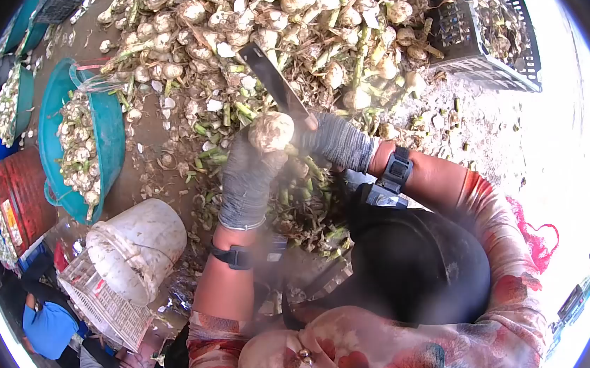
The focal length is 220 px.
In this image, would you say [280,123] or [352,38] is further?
[352,38]

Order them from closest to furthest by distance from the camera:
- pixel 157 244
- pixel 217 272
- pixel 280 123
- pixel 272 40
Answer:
pixel 280 123
pixel 217 272
pixel 272 40
pixel 157 244

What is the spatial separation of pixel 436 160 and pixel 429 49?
290 millimetres

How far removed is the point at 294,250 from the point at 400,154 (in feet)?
1.533

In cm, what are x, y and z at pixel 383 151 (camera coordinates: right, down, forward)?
(12.1, -4.6, 28.0)

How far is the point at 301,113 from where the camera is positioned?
29.9cm

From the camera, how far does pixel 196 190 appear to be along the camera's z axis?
1.835 ft

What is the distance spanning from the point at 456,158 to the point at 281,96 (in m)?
0.542

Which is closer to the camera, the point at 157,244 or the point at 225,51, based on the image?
the point at 225,51

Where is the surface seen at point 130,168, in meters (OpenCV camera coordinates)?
(-0.546, -0.059, 0.564)

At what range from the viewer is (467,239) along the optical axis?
0.152 metres

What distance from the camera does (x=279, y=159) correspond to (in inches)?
10.32

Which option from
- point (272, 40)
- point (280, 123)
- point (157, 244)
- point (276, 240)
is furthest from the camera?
point (157, 244)

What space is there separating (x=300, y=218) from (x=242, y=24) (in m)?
0.463

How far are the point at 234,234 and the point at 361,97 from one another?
1.207ft

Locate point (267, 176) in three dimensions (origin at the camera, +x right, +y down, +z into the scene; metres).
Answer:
(-0.032, -0.009, 0.257)

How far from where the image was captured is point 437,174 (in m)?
0.254

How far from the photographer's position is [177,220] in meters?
0.586

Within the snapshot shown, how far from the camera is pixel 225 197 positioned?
0.270m

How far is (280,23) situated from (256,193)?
0.933 feet

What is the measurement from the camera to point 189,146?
525mm

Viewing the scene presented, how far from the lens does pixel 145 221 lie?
1.558 feet

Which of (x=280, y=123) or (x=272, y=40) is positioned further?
(x=272, y=40)
